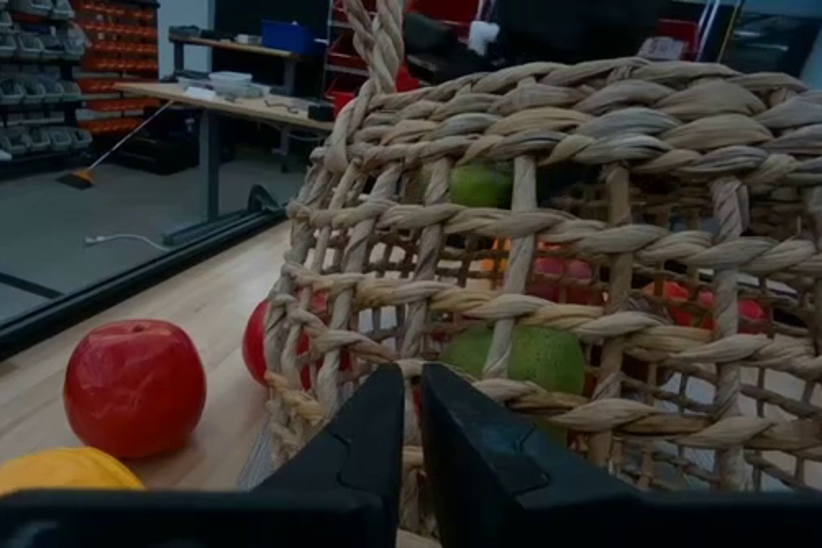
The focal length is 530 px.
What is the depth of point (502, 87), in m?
0.132
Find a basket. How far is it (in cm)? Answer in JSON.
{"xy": [717, 212], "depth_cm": 10.5}
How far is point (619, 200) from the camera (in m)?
0.110
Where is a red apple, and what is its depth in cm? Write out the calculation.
Position in the image: (133, 384)
Edges: (64, 388), (205, 388)
Apparent size = 205 - 64 = 141 px
True size ≈ 7.9 cm
Distance = focal length * true size / apparent size = 530 * 7.9 / 141 = 29.7 cm
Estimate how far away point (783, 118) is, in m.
0.107
